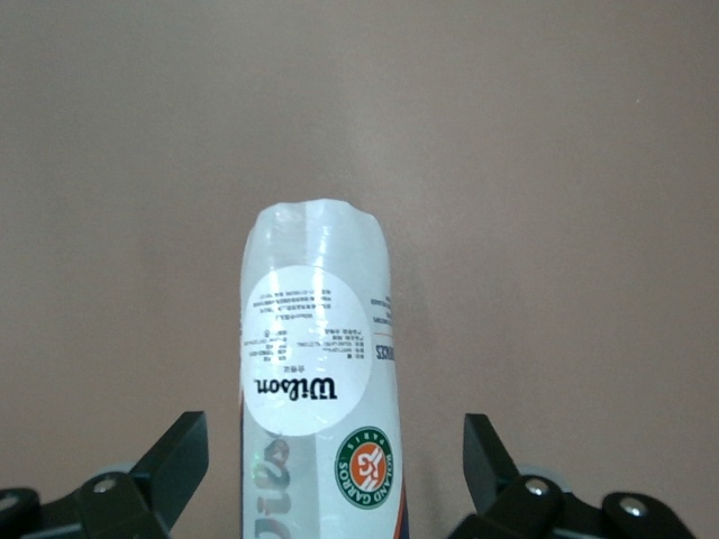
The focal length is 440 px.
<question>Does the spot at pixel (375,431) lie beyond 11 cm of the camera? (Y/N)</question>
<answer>Y</answer>
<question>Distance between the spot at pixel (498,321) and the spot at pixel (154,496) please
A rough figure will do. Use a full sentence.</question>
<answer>In the real scene, the spot at pixel (498,321) and the spot at pixel (154,496) are separated by 20 cm, point to point.</answer>
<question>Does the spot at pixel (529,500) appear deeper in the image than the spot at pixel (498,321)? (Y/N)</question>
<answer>N</answer>
